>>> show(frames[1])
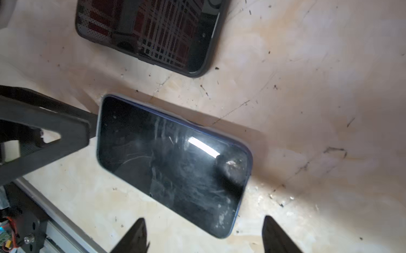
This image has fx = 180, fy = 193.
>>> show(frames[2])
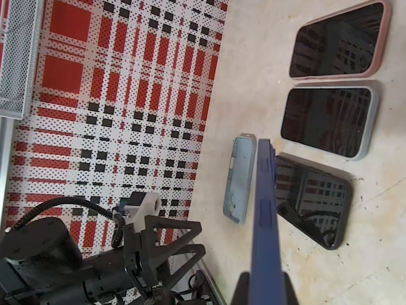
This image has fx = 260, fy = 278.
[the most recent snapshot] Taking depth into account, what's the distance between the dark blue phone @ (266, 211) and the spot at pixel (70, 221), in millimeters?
742

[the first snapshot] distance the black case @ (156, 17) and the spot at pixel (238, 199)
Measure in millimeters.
147

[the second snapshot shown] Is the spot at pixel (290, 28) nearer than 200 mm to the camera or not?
Nope.

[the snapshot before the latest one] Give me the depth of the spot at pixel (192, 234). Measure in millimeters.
166

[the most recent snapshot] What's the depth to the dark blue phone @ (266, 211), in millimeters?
92

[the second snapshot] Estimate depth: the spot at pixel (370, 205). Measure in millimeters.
227

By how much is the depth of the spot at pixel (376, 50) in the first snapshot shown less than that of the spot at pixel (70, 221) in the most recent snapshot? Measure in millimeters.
630

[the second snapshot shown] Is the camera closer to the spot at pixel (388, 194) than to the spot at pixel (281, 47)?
Yep.

